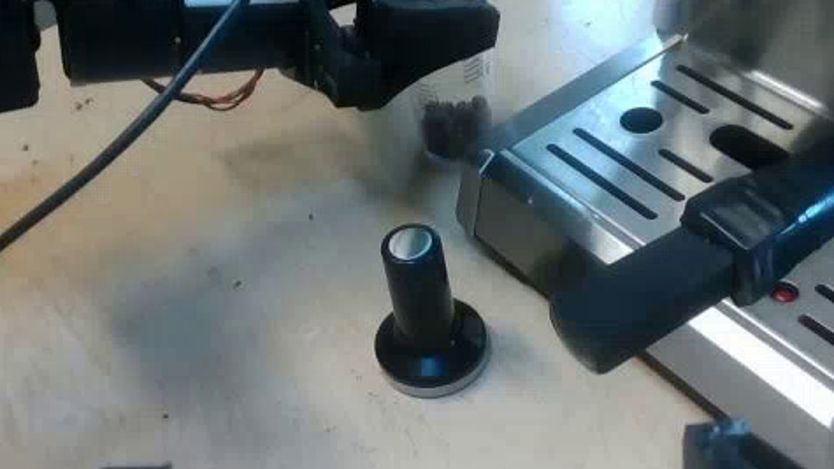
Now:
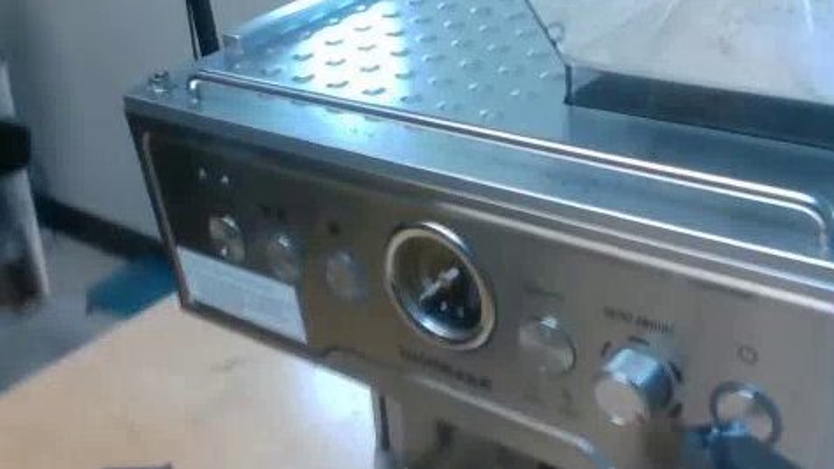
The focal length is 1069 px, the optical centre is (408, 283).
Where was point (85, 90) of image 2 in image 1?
out of view
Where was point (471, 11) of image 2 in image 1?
out of view
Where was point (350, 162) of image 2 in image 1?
out of view
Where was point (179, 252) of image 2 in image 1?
out of view
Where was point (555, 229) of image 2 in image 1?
out of view
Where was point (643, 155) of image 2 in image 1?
out of view
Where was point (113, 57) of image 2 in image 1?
out of view
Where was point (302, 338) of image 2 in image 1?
out of view
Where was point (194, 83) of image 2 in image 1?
out of view
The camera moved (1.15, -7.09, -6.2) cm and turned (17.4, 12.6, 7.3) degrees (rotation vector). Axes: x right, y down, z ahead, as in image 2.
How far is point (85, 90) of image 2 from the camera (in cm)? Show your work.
In image 1: out of view, so can't triangulate
Depth by eye: about 240.2 cm
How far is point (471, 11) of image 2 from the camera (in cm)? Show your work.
In image 1: out of view, so can't triangulate
Depth by eye: about 46.3 cm
